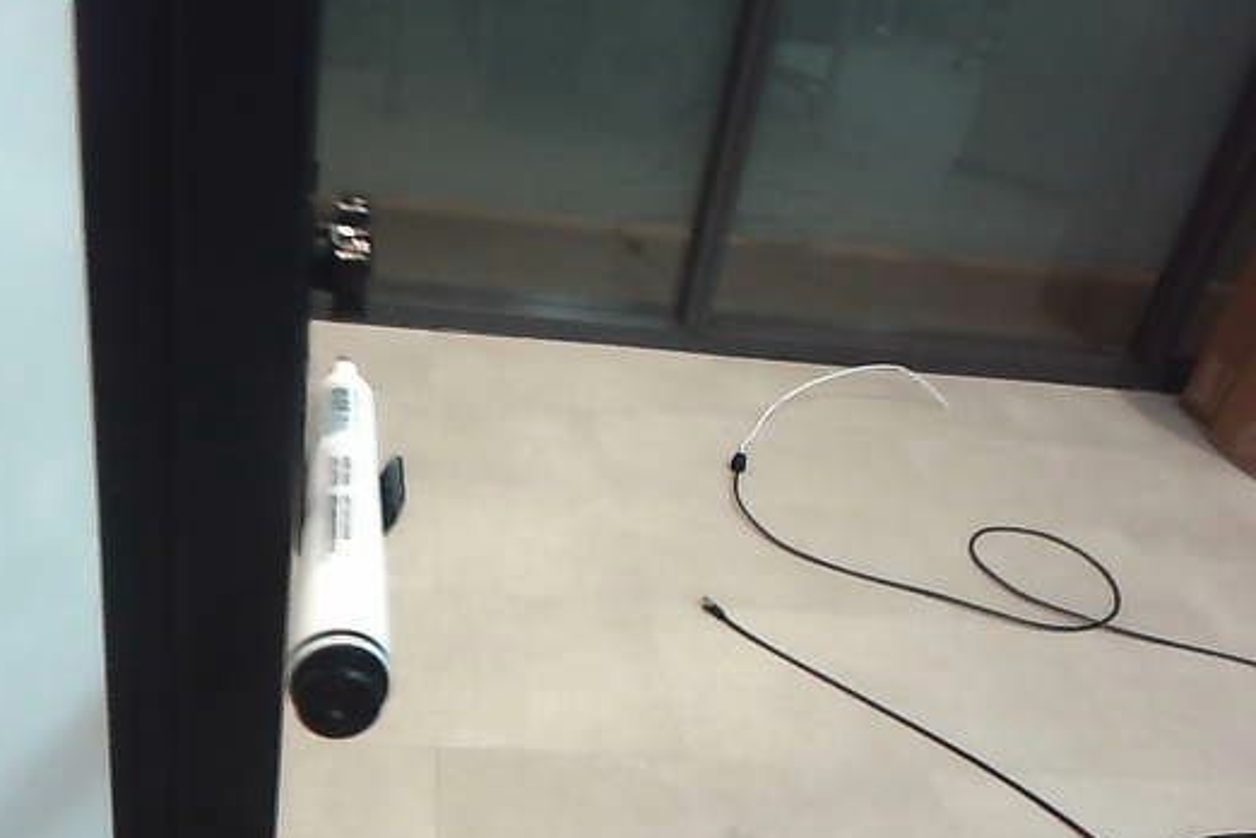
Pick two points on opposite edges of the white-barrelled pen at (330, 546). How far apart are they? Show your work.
Physical span ≈ 1.5 cm
Edges: (300, 544), (386, 552)
Apparent span = √((386 − 300)² + (552 − 544)²) = 86 px
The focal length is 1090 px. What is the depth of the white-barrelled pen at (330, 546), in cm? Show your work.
Distance from the camera = focal length × physical span ÷ apparent span = 1090 × 1.5 ÷ 86 = 19.0 cm
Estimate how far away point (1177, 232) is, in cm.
252.1
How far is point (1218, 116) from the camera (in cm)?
237.8
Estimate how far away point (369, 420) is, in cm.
24.8
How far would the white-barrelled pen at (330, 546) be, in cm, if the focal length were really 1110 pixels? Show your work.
Distance from the camera = focal length × physical span ÷ apparent span = 1110 × 1.5 ÷ 86 = 19.4 cm
